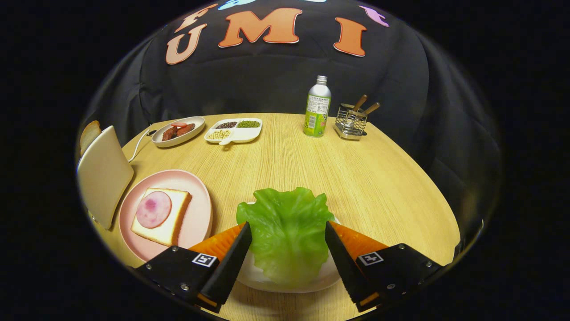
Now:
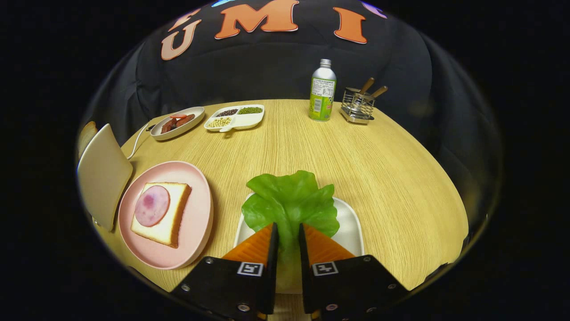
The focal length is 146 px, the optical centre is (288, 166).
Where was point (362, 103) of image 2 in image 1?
[355, 119]
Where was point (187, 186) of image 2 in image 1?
[188, 194]
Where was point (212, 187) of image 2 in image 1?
[212, 196]
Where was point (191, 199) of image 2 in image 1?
[192, 206]
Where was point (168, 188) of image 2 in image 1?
[170, 194]
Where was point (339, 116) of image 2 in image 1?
[333, 132]
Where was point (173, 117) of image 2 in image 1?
[174, 126]
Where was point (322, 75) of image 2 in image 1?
[318, 92]
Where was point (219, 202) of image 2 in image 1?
[217, 210]
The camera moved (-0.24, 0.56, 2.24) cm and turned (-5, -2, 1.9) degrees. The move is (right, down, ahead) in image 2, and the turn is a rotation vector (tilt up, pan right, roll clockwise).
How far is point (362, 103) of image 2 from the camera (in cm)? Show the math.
Match in image 1: (355, 119)
Lens distortion: too large to triangulate
Estimated depth ≈ 33.9 cm
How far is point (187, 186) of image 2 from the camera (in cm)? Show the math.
Match in image 1: (188, 194)
Lens distortion: too large to triangulate
Estimated depth ≈ 17.0 cm
